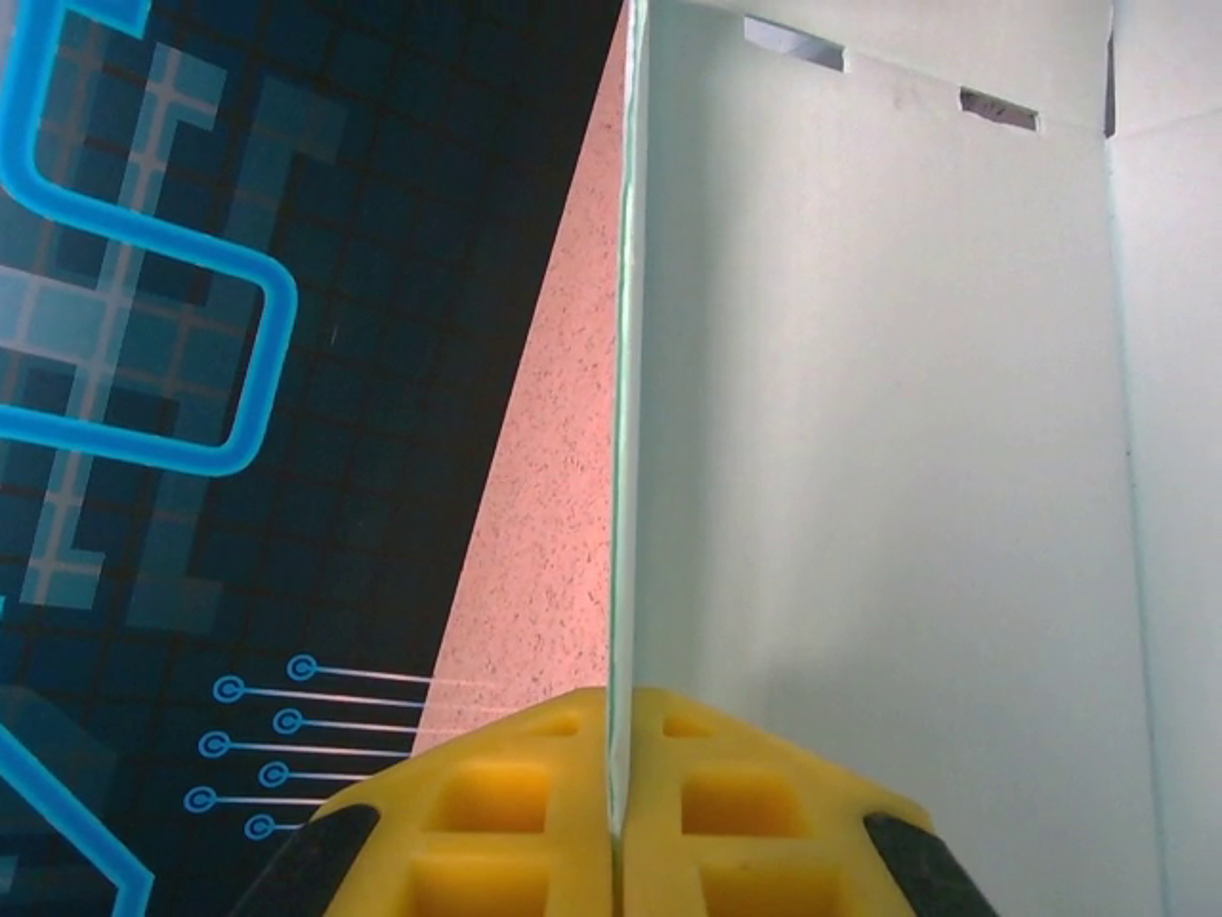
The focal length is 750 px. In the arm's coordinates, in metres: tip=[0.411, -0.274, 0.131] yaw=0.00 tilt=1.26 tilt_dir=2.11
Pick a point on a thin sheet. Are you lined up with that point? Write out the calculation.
Thin sheet: pixel (896, 478)
Going straight down, the gripper lands at: (1093, 774)
Gap right in the image ≈ 0.003 m
Gap up in the image ≈ 0.050 m
Image right, in the arm's axes = (cos(yaw), sin(yaw)) = (cos(0.00), sin(0.00)) = (1.000, 0.000)
Image up, in the arm's axes = (-sin(yaw), cos(yaw)) = (0.000, 1.000)
Move = gap right × image right + gap up × image up = 0.003 × (1.000, 0.000) + 0.050 × (0.000, 1.000) = (0.003, 0.050) m
Target = tip + move = (0.411, -0.274) + (0.003, 0.050) = (0.414, -0.224) m
Length of the move = √(0.003² + 0.050²) = 0.050 m
Lined up (within 0.02 m)? 0.050 ≥ 0.02, so no
